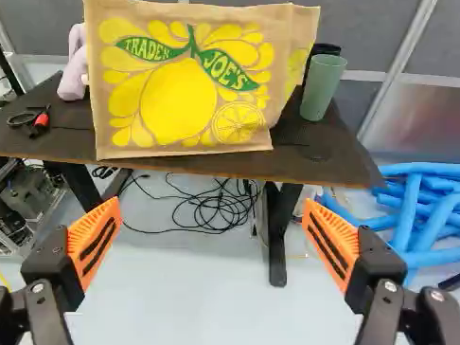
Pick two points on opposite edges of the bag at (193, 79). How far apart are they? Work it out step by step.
Actual size ≈ 31.3 cm
Edges: (185, 155), (201, 4)
Apparent size = √((201 - 185)² + (155 - 4)²) = 152 px
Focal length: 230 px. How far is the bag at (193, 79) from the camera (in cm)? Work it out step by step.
Distance = focal length · actual size / apparent size = 230 · 31.3 / 152 = 47.4 cm
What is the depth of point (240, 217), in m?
1.155
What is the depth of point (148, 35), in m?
0.457
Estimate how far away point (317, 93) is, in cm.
64.7
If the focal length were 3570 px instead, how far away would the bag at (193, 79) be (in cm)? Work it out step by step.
Distance = focal length · actual size / apparent size = 3570 · 31.3 / 152 = 735.1 cm
